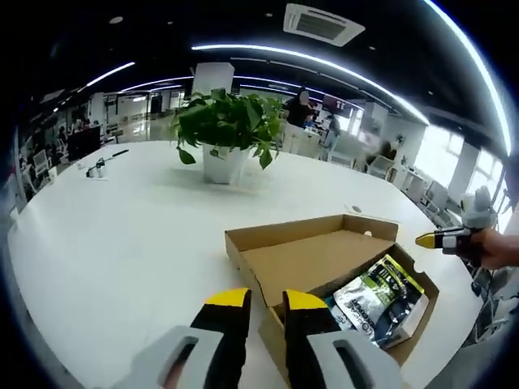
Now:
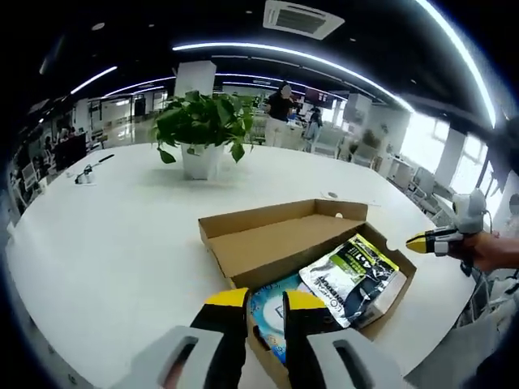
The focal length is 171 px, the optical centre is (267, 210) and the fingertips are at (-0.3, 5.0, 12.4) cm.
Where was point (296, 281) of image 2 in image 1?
[330, 304]
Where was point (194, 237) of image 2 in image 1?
[218, 248]
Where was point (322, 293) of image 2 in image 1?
[354, 317]
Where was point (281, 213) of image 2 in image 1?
[312, 228]
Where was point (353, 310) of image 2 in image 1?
[382, 334]
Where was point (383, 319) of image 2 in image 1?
[410, 343]
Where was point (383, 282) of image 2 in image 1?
[410, 305]
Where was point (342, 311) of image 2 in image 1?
[372, 334]
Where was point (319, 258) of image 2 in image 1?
[352, 279]
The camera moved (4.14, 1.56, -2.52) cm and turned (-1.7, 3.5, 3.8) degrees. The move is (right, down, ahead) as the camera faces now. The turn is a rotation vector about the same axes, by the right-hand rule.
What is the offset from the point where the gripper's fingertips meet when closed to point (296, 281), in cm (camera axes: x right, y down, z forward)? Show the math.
In image 1: (330, 304)
Lens distortion: too large to triangulate
Depth by eye ~ 24.0 cm
Right of the camera ~ 4.4 cm
Down from the camera ~ 10.7 cm
Offset = (right, down, depth) - fingertips = (4.4, 10.7, 24.0) - (-0.3, 5.0, 12.4) = (4.7, 5.7, 11.6) cm
Would closing now pinch that exact spot? no
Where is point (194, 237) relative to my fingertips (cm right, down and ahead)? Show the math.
In image 1: (218, 248)
Lens distortion: too large to triangulate
Depth by eye ~ 33.0 cm
Right of the camera ~ -15.1 cm
Down from the camera ~ 5.5 cm
Offset = (right, down, depth) - fingertips = (-15.1, 5.5, 33.0) - (-0.3, 5.0, 12.4) = (-14.8, 0.5, 20.6) cm
Would closing now pinch that exact spot? no
